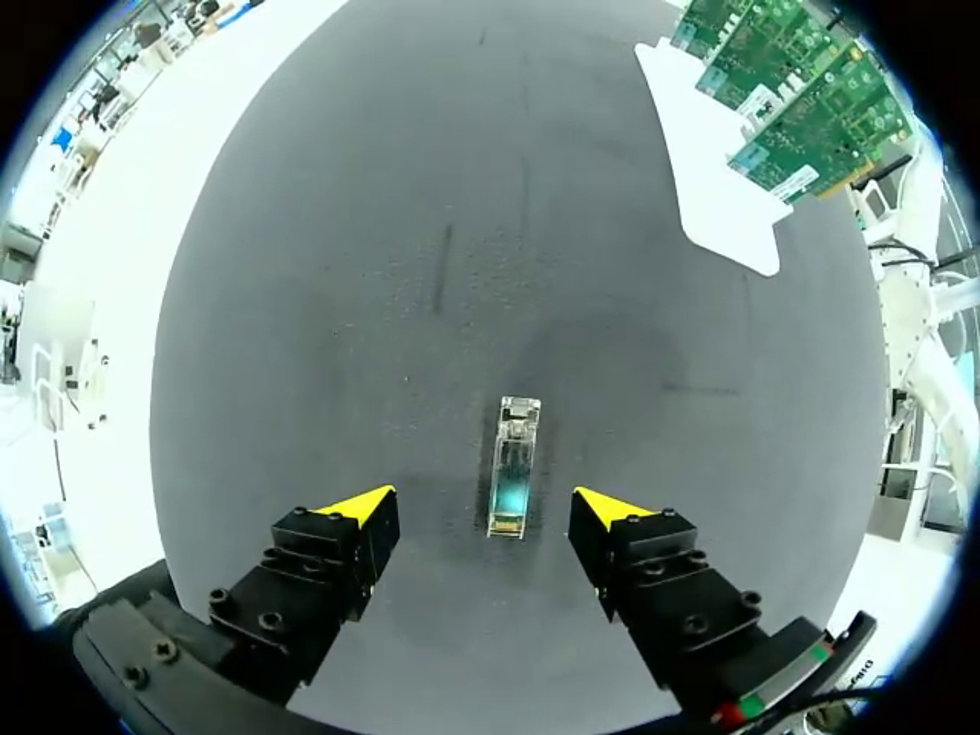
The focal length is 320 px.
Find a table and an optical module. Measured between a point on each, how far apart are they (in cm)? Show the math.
Table: at (385, 230), depth: about 13.0 cm
Optical module: at (515, 469), depth: about 11.7 cm
Offset across the image: about 11.6 cm
Depth offset = 13.0 - 11.7 = 1.3 cm
Distance = sqrt(offset across the image^2 + depth offset^2) = sqrt(11.6^2 + 1.3^2) = 11.7 cm
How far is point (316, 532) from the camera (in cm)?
6.8
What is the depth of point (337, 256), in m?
0.128
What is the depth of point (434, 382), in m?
0.125
